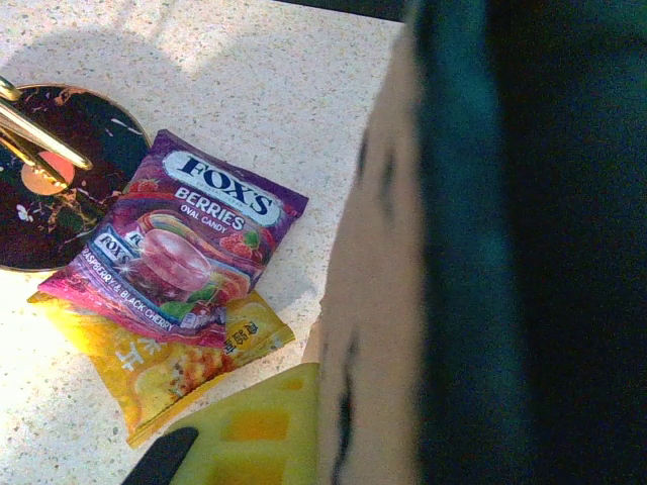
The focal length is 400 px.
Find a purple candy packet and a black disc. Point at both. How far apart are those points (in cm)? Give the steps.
Purple candy packet: pixel (185, 245), depth ≈ 27.4 cm
Black disc: pixel (45, 229), depth ≈ 28.7 cm
Difference across the image ≈ 10.9 cm
Depth difference = 28.7 − 27.4 = 1.3 cm
Distance = √(difference across the image² + depth difference²) = √(10.9² + 1.3²) = 11.0 cm
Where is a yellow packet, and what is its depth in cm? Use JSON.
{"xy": [154, 378], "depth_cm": 27.0}
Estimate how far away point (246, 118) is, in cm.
36.3
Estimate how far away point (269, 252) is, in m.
0.306
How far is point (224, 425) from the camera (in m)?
0.064
